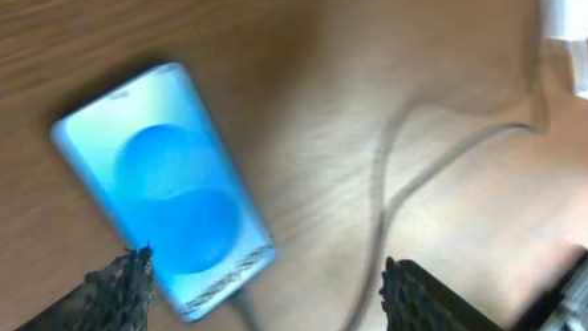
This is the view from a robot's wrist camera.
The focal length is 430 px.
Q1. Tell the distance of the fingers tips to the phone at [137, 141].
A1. 163 millimeters.

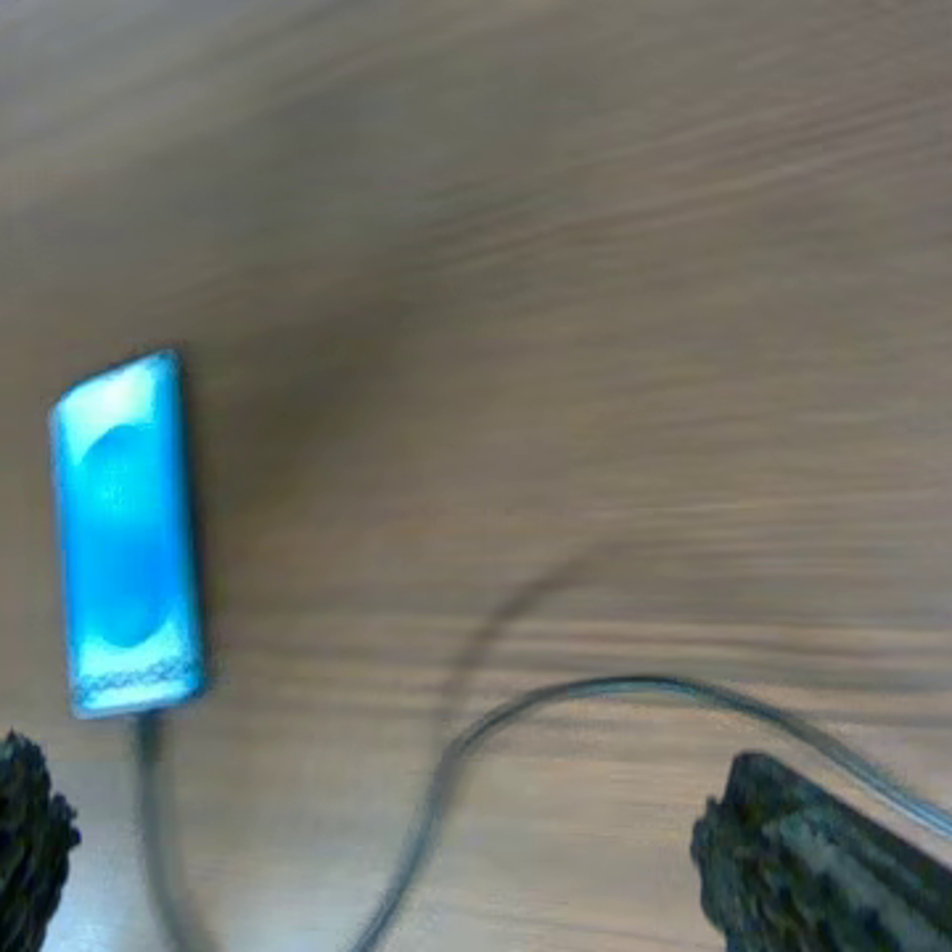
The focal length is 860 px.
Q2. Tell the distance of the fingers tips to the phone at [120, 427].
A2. 341 millimeters.

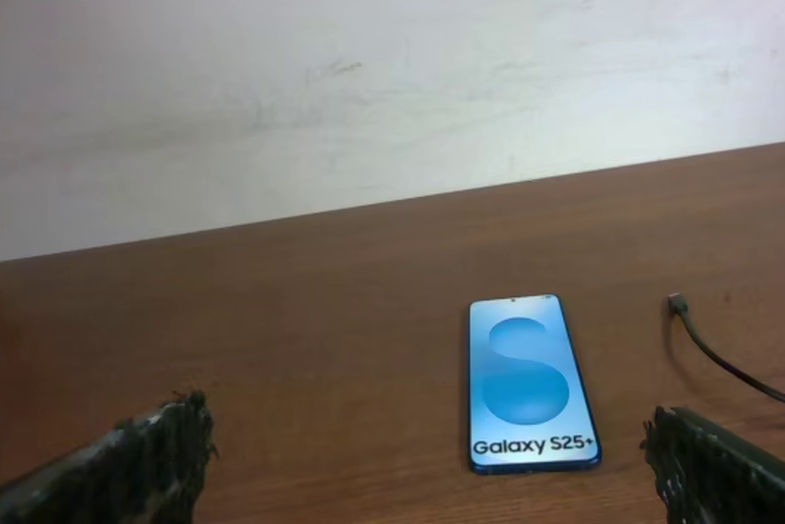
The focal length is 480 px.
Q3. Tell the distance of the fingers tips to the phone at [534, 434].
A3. 212 millimeters.

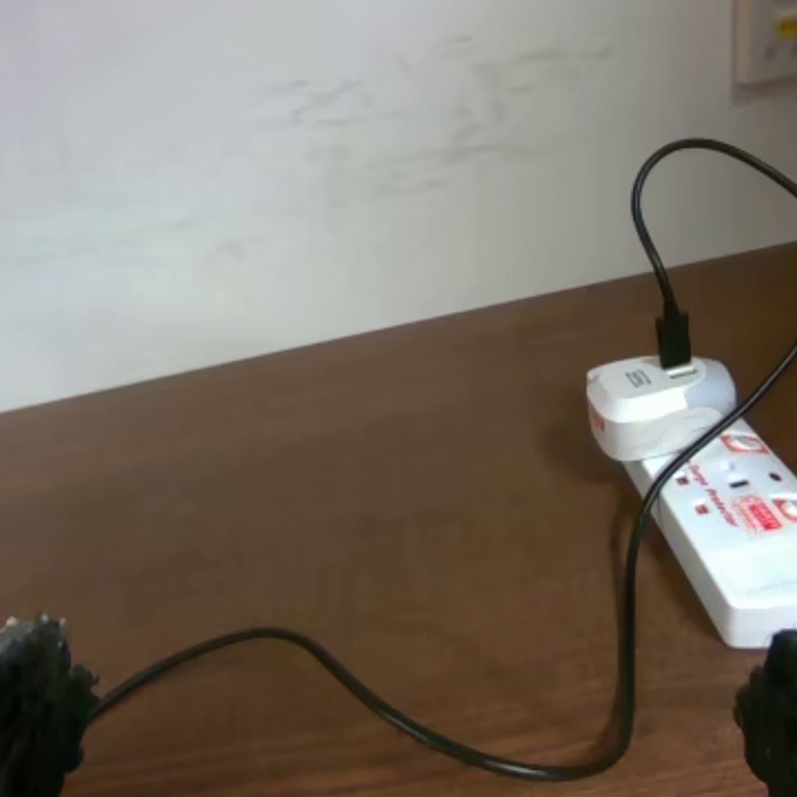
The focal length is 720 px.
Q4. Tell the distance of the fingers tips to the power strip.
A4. 239 millimeters.

